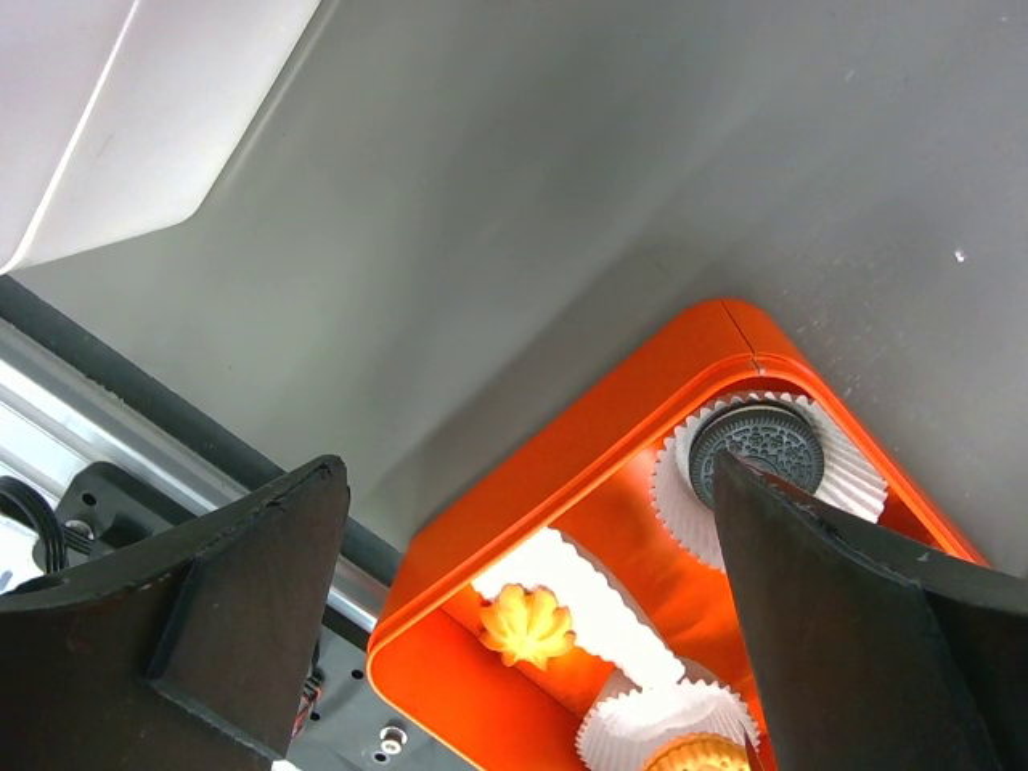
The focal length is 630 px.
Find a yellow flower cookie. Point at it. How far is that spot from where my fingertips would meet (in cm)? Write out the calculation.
Where the fingertips would meet: at (526, 467), depth ≈ 14.9 cm
Yellow flower cookie: at (530, 624), depth ≈ 26.2 cm
Ahead = object depth − fingertip depth = 26.2 − 14.9 = 11.3 cm
Right of the fingertips ≈ 0.3 cm
Down from the fingertips ≈ 8.0 cm
Total distance = √(ahead² + right² + down²) = √(11.3² + 0.3² + 8.0²) = 13.8 cm
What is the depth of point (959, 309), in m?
0.204
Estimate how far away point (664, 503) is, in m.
0.215
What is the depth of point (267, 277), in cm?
22.5
